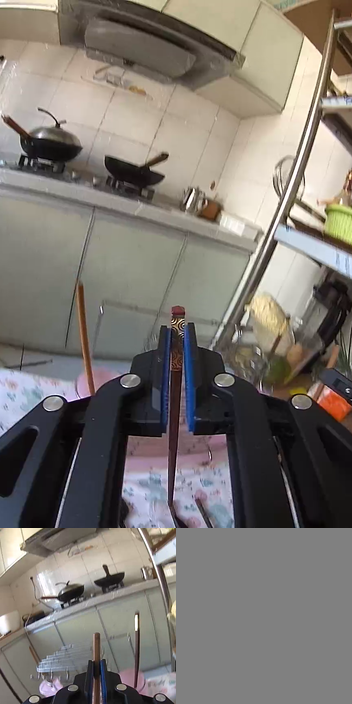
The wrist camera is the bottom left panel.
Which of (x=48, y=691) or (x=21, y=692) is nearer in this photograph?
(x=48, y=691)

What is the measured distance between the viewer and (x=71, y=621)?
3.406 ft

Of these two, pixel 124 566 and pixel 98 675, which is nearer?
pixel 98 675

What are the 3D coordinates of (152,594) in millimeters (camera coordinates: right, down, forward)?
(469, -174, 837)

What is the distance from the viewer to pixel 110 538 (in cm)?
130.4

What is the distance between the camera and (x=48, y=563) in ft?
5.06

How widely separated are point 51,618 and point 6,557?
42.25 inches

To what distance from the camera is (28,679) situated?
981 millimetres

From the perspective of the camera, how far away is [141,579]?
1.34 m

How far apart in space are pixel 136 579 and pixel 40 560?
1261 millimetres

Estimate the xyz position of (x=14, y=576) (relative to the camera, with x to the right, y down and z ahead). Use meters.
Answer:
(-1.085, -0.615, 1.559)

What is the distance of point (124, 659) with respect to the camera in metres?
1.01

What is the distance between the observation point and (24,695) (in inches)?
33.29

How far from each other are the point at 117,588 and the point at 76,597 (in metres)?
0.43

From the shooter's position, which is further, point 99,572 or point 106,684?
point 99,572

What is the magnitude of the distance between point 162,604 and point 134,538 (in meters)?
0.95

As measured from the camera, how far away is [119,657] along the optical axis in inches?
40.00

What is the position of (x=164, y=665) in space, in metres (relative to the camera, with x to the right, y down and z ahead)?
(0.706, 0.444, 0.939)

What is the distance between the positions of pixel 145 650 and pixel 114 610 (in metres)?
0.43

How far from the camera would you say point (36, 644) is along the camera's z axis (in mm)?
1186

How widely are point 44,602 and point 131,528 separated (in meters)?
1.49

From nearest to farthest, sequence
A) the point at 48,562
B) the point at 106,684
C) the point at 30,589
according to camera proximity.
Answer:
the point at 106,684 → the point at 48,562 → the point at 30,589

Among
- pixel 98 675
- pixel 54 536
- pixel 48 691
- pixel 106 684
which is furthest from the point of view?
pixel 54 536
